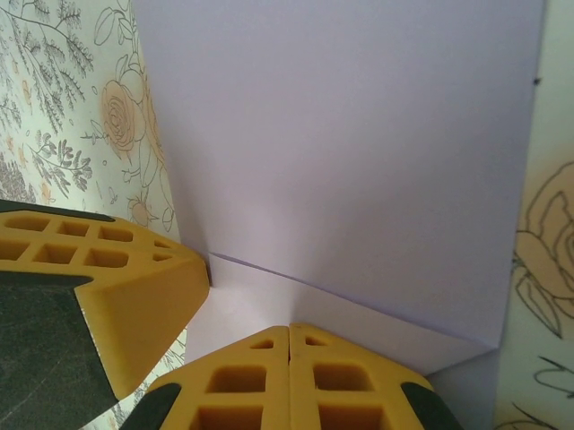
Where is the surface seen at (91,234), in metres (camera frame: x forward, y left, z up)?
(0.106, 0.059, -0.006)

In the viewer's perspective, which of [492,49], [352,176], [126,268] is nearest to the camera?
[492,49]

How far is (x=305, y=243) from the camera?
0.08m

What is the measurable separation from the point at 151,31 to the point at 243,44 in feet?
0.13

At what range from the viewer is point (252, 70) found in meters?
0.08

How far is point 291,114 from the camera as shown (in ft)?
0.25

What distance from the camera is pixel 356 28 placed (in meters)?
0.06

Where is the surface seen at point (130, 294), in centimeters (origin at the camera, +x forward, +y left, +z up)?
(8.7, 3.9, -2.0)

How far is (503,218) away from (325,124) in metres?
0.04

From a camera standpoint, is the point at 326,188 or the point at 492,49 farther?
the point at 326,188

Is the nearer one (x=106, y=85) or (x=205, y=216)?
(x=205, y=216)

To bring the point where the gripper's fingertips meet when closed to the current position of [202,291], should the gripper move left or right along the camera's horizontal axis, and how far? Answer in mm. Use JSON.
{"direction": "left", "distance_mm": 28}

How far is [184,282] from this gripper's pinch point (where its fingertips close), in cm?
3.6

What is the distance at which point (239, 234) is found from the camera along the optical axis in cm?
9.9

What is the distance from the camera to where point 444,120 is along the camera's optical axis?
0.183ft

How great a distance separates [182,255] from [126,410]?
19.6 centimetres

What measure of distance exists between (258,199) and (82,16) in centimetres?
10.8

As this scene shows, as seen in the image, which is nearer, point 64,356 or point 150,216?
point 64,356

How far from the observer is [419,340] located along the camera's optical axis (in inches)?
2.70

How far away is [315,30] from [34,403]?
104 mm

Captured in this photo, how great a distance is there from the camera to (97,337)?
0.273 feet

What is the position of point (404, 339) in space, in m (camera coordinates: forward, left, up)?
(0.071, -0.023, -0.025)

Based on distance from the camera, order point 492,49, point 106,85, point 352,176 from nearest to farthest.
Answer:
point 492,49
point 352,176
point 106,85

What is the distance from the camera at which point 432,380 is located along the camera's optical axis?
0.07 meters

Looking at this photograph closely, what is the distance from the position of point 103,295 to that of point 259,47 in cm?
6.6

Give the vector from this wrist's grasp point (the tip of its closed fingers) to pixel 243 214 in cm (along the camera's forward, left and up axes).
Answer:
(0.2, 1.3, 3.4)

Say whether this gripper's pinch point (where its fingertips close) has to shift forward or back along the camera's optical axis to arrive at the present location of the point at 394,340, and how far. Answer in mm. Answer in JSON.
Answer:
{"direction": "back", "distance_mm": 21}
